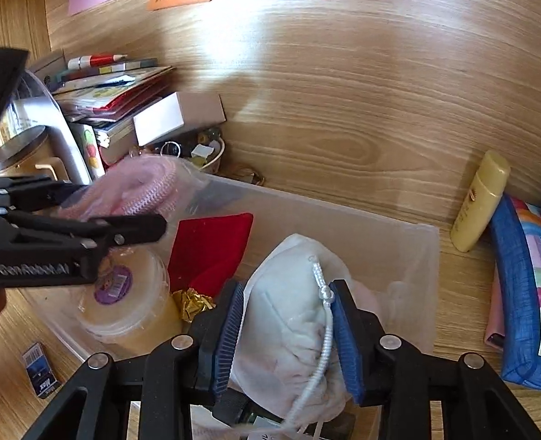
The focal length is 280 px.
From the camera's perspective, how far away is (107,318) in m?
0.133

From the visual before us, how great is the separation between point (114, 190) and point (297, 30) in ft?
0.688

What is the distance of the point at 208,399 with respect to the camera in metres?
0.062

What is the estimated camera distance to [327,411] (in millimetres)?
93

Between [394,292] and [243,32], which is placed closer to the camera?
[394,292]

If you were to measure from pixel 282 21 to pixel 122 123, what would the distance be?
19.0 centimetres

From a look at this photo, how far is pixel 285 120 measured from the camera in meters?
0.287

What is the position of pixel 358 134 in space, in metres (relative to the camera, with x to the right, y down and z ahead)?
(0.087, -0.086, 0.266)

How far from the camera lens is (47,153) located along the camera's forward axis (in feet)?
0.815

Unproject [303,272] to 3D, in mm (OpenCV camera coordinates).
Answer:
(14, 22, 119)

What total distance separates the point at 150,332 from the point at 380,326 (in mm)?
127

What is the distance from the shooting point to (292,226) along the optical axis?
0.685 ft

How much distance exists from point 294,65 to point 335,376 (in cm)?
25.8

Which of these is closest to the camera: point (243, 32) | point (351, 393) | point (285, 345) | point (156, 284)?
point (351, 393)

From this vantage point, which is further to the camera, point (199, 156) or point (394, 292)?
point (199, 156)

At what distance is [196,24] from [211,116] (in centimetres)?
10.9

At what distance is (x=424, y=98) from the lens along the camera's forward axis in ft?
0.712

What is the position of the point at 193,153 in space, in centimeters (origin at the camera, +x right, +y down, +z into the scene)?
(-7.8, -6.7, 27.8)

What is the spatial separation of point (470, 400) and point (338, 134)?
0.264 meters

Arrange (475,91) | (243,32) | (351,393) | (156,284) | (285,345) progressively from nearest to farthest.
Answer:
(351,393), (285,345), (156,284), (475,91), (243,32)

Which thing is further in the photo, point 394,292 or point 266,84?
point 266,84

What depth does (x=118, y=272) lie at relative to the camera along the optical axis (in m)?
0.156

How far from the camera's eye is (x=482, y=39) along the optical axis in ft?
0.512
